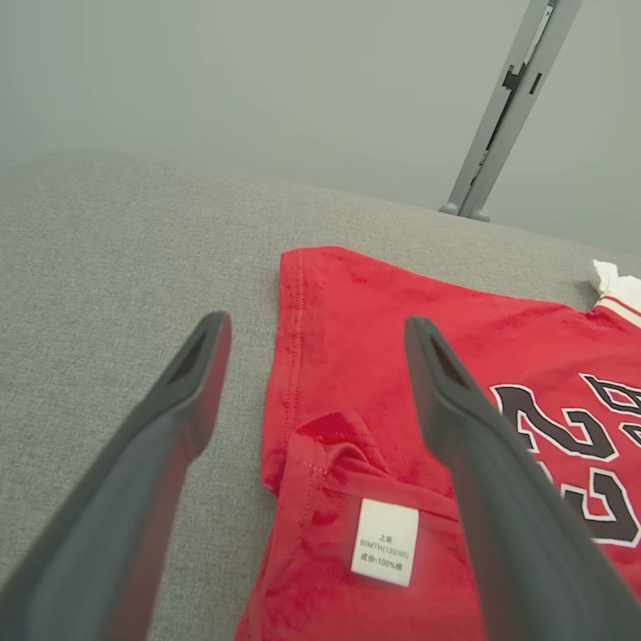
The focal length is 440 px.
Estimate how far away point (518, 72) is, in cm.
74.3
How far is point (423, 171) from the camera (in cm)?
85.6
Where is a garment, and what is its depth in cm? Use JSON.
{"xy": [622, 388], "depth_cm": 30.2}
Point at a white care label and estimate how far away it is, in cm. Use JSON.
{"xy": [389, 522], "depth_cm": 19.3}
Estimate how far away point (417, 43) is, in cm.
72.4
